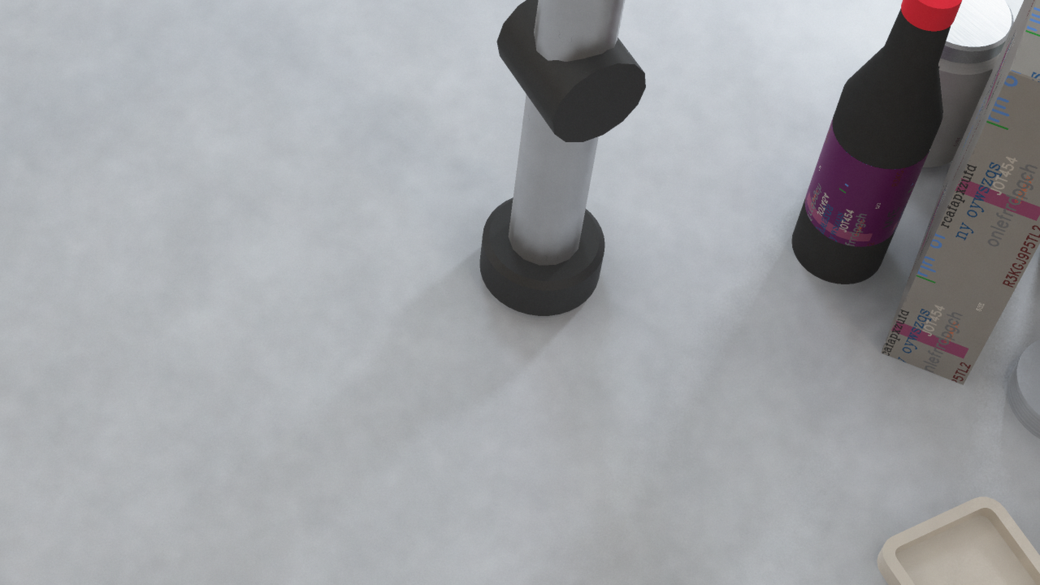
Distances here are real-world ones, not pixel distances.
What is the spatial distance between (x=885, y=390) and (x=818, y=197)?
125 mm

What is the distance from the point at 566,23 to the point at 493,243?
0.206m

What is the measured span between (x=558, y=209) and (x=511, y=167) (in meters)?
0.139

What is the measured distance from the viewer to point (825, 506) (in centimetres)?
99.9

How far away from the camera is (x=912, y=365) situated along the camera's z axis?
3.482ft

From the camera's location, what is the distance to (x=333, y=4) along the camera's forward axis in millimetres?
1202

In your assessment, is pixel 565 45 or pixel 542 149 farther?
pixel 542 149

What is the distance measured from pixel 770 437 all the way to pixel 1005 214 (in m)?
0.194

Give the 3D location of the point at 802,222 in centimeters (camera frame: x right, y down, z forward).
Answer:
(17.9, -4.4, 108.5)

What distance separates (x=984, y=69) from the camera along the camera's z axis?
3.541 ft

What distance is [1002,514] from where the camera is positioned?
3.250 feet

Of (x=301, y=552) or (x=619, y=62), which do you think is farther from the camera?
(x=301, y=552)

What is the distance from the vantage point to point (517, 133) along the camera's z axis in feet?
3.761

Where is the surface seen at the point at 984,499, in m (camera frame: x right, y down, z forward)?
(0.270, 0.120, 0.996)

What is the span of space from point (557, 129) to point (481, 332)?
0.182 metres

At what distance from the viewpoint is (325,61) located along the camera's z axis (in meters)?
1.170

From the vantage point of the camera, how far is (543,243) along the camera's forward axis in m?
1.022

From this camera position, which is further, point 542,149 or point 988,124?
point 542,149

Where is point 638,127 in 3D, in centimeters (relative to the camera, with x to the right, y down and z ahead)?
(8.0, -11.1, 115.8)

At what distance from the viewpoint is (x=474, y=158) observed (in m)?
1.130

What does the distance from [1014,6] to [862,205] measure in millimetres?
318
